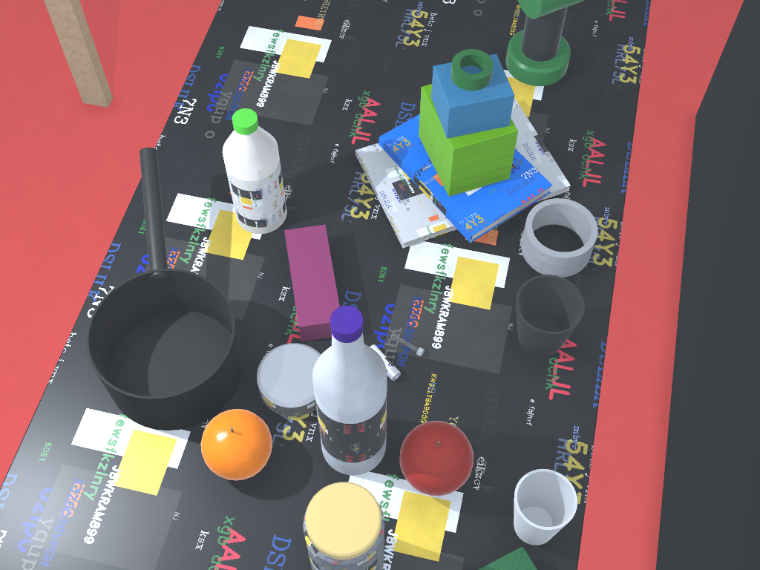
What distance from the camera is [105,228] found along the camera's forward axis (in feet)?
8.00

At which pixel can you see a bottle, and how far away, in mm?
(351, 397), 960 mm

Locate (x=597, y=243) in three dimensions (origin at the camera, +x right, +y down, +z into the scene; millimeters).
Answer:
(288, -55, 1295)

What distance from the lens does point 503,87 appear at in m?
1.19

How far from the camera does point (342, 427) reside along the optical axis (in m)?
1.01

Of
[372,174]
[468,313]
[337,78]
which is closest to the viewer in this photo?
[468,313]

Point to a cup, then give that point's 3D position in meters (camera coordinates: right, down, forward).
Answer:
[542, 505], at (0.184, 0.249, 1.098)

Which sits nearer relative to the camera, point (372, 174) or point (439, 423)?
point (439, 423)

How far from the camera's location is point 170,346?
121.0 cm

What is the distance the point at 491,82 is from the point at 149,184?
0.44 metres

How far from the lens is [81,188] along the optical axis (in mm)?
2504

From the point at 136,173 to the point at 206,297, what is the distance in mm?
1436

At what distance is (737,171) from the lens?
198.9 cm

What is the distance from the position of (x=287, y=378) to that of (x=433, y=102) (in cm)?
39.9

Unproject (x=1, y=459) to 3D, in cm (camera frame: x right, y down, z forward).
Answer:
(-82.4, 38.1, 212.2)

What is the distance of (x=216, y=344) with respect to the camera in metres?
1.21

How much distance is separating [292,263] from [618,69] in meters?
0.60

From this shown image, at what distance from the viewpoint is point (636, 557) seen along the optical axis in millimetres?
2012

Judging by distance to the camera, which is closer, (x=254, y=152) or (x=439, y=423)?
(x=439, y=423)
